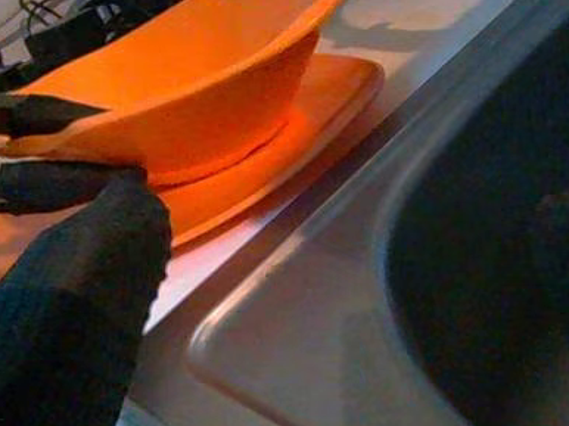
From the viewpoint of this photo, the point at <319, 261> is 20.5 centimeters away.
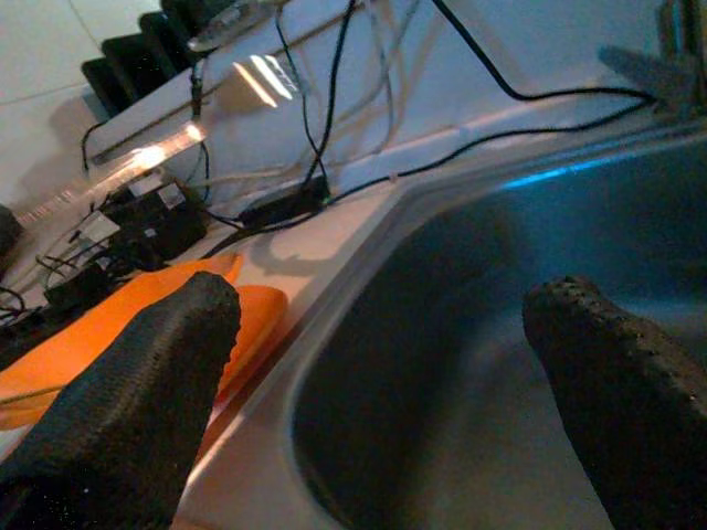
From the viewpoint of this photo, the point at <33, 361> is 35.0 centimeters away.
